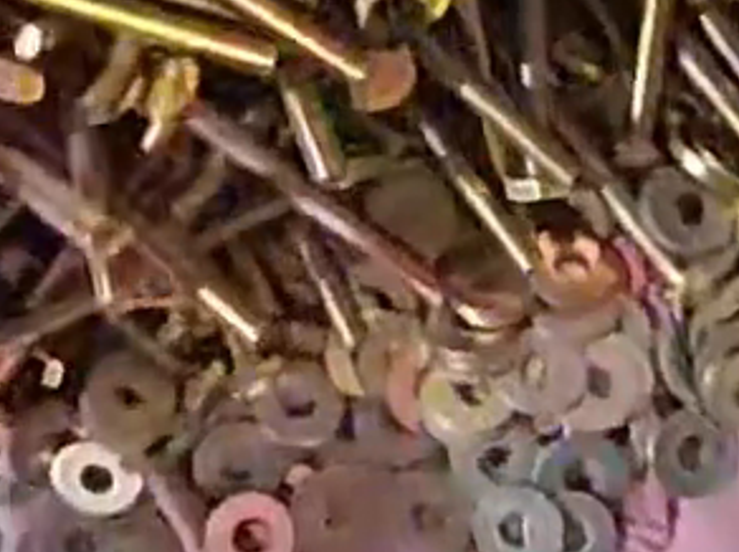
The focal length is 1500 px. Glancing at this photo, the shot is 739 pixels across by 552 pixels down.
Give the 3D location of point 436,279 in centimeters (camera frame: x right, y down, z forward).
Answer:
(1.8, 0.1, 41.3)

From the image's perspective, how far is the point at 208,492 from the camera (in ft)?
1.39

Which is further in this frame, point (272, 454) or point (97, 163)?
point (272, 454)

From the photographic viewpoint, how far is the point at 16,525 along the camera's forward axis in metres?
0.44

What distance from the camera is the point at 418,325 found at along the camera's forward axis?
0.41m

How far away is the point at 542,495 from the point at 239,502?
8.5 cm

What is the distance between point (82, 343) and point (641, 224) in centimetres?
15.5

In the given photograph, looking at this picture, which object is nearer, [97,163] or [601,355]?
[97,163]

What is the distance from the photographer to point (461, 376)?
0.41 metres

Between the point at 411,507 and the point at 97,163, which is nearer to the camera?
the point at 97,163

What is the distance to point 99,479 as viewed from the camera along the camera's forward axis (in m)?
0.42

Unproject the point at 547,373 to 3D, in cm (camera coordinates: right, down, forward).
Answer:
(4.9, 2.6, 40.9)

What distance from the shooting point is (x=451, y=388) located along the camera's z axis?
1.348ft

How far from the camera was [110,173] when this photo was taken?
1.217ft

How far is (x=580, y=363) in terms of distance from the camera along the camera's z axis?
40.7 cm

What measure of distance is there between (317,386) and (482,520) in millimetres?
58

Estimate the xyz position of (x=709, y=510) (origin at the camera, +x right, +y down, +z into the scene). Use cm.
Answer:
(9.3, 6.4, 41.3)

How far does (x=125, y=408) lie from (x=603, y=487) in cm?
13.3

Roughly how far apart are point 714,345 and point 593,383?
34mm

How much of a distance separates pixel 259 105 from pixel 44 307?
0.08 metres

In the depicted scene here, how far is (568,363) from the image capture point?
1.339 feet
